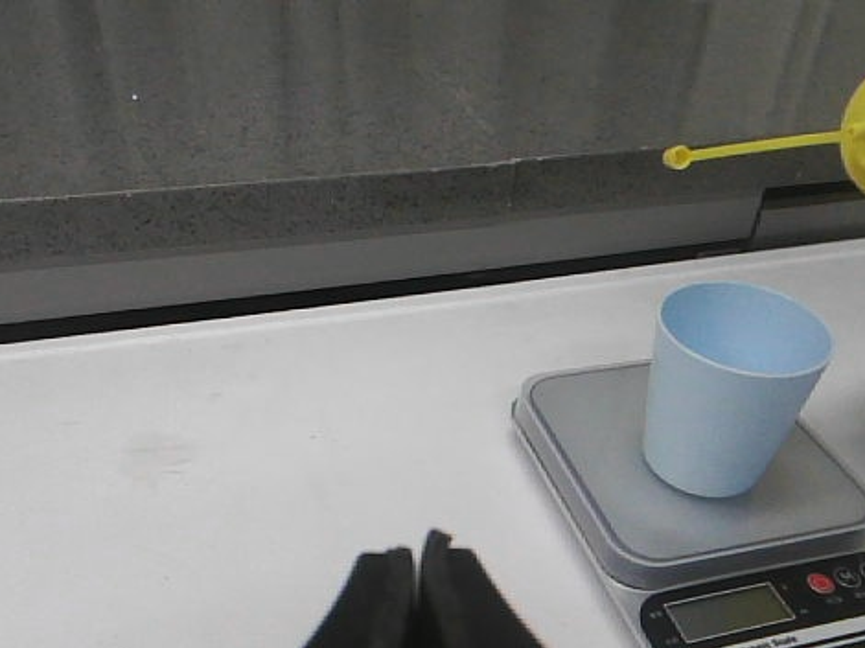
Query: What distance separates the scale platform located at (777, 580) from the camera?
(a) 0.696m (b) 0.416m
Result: b
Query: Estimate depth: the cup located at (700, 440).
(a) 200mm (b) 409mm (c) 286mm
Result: b
